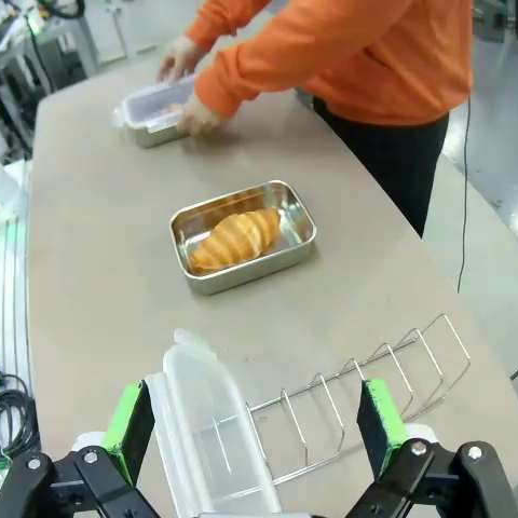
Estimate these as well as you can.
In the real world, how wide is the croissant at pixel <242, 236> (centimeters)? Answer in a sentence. The croissant at pixel <242, 236> has a width of 6 cm.
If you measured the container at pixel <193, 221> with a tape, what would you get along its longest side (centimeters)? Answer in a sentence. Lengthwise, the container at pixel <193, 221> comes in at around 19 cm.
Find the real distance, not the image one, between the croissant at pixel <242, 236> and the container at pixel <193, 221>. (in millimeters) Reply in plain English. Straight-line distance, the croissant at pixel <242, 236> to the container at pixel <193, 221>: 98 mm.
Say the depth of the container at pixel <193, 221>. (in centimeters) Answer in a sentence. The z-distance from the camera to the container at pixel <193, 221> is 58 cm.
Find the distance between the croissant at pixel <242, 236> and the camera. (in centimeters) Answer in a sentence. The croissant at pixel <242, 236> is at a depth of 51 cm.
